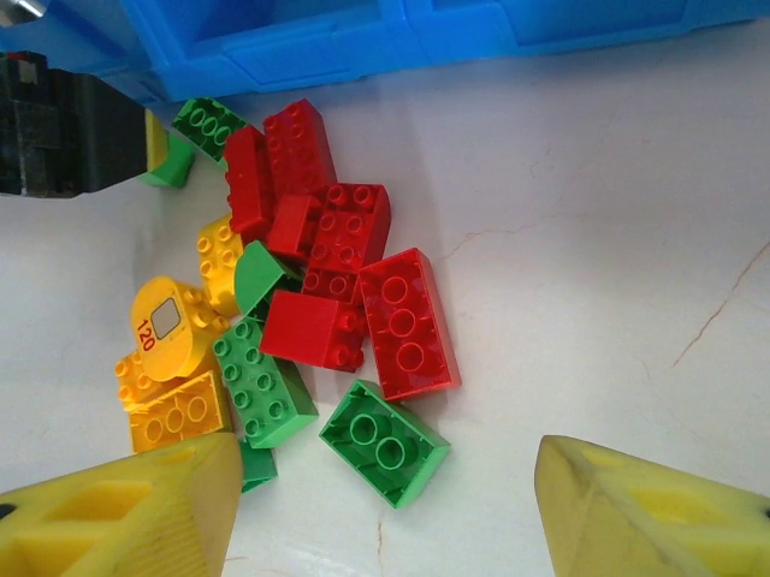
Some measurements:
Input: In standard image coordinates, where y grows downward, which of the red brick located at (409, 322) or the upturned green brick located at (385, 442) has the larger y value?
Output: the upturned green brick
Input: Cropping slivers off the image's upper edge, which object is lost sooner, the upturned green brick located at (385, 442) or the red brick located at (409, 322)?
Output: the red brick
